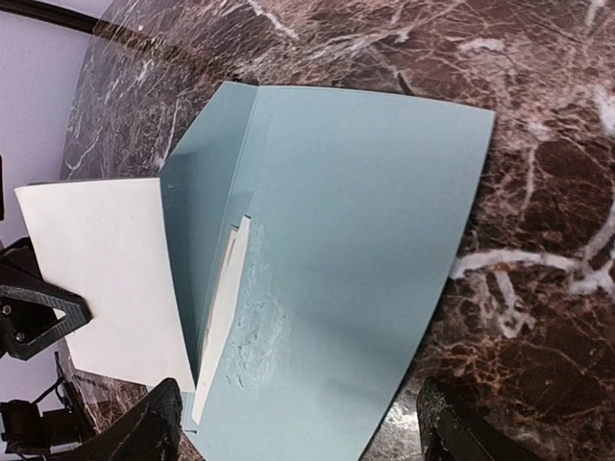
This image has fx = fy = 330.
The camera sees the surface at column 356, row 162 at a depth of 4.6 inches.
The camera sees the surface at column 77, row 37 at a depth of 20.3 inches.
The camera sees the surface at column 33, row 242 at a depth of 5.7 inches.
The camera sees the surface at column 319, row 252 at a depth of 4.9 inches.
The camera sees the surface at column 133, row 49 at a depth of 11.4 inches.
